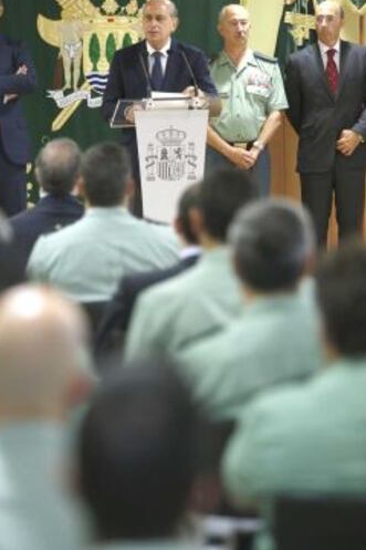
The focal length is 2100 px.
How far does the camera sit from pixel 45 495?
2.46m

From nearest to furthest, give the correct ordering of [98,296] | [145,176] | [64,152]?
[98,296], [64,152], [145,176]

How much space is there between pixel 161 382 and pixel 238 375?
196cm

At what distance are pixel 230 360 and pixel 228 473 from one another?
476 mm

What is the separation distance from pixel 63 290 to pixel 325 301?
2.94 m

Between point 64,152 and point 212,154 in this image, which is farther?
point 212,154

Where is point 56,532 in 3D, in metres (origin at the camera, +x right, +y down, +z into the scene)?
(-0.15, 0.30, 2.49)

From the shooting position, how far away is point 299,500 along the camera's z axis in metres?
3.34

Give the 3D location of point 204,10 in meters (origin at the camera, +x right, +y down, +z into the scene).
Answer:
(0.14, -1.75, 13.97)

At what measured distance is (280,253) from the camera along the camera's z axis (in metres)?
4.32

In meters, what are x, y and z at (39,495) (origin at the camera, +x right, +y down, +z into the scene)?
(-0.17, 0.26, 2.47)

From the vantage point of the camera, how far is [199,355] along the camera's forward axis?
4.17m

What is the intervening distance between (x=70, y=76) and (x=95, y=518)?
12.2 metres

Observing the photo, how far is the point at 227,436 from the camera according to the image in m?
3.99

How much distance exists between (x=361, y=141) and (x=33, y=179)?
8.69 ft

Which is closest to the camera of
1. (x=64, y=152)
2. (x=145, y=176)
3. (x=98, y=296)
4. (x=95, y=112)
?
(x=98, y=296)

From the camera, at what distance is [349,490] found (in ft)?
11.3

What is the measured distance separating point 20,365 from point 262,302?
1.90 m

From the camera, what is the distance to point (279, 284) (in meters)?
4.31

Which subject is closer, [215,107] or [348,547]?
[348,547]

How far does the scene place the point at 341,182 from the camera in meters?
12.4

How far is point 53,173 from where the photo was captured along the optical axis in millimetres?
7560

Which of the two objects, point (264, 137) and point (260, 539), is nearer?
point (260, 539)
